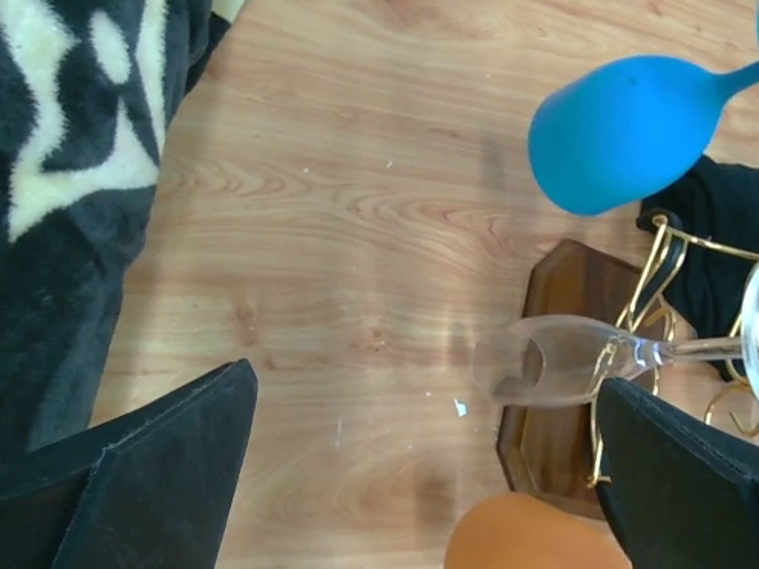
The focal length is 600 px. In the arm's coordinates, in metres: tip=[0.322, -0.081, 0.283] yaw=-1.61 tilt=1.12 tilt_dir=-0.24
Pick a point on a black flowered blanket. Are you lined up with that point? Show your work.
Black flowered blanket: pixel (71, 43)
Going straight down, the gripper lands at: (267, 411)
Gap right in the image ~ -0.101 m
Gap up in the image ~ 0.109 m
Image right, in the arm's axes = (cos(yaw), sin(yaw)) = (cos(-1.61), sin(-1.61)) = (-0.039, -0.999)
Image up, in the arm's axes = (-sin(yaw), cos(yaw)) = (0.999, -0.039)
Move = gap right * image right + gap up * image up = -0.101 * (-0.039, -0.999) + 0.109 * (0.999, -0.039) = (0.113, 0.097) m
New position = tip + move = (0.322, -0.081) + (0.113, 0.097) = (0.435, 0.016) m
Length of the move = sqrt(0.113**2 + 0.097**2) = 0.149 m
Lined up (within 0.02 m)? 0.149 >= 0.02, so no
